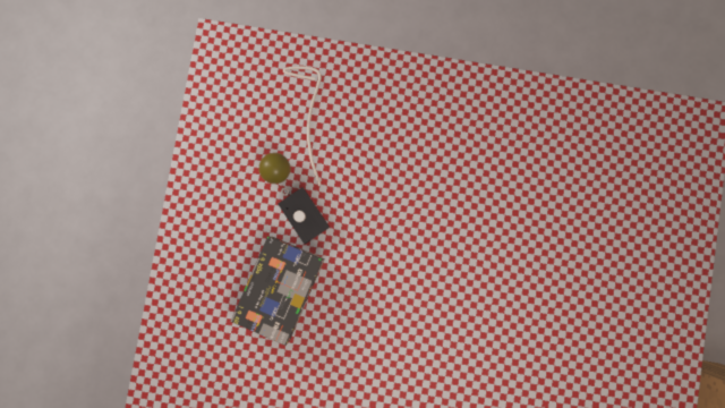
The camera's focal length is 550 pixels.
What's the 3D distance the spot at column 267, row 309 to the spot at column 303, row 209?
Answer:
approx. 21.9 cm
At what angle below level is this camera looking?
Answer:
approx. 86 deg
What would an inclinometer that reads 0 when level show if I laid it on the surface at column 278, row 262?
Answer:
approx. 0 deg
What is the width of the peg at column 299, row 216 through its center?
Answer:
approx. 2.2 cm
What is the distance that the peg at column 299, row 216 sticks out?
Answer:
approx. 1.7 cm
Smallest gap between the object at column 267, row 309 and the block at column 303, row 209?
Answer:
approx. 1.2 cm
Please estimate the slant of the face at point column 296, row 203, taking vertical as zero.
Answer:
approx. 90 deg
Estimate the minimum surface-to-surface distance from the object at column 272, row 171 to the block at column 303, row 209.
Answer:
approx. 3.2 cm
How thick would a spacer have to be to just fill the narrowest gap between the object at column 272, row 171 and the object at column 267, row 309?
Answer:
approx. 11.0 cm
